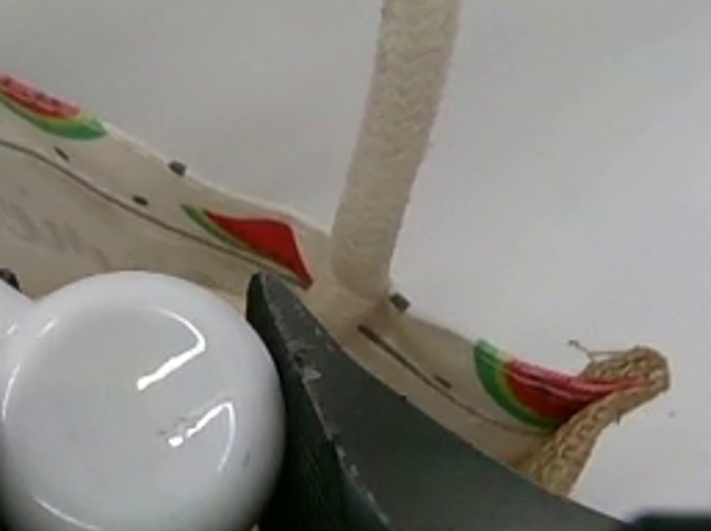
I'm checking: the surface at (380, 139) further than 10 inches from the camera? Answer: No.
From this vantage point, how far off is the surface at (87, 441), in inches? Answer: Maybe 4.2 inches.
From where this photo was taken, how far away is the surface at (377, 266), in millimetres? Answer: Looks like 196 millimetres.
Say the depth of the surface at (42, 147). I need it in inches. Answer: Roughly 8.6 inches.
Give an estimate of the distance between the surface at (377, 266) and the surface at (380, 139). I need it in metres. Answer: Around 0.032 metres.
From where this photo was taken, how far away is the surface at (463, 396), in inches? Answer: It's roughly 8.4 inches from the lens.
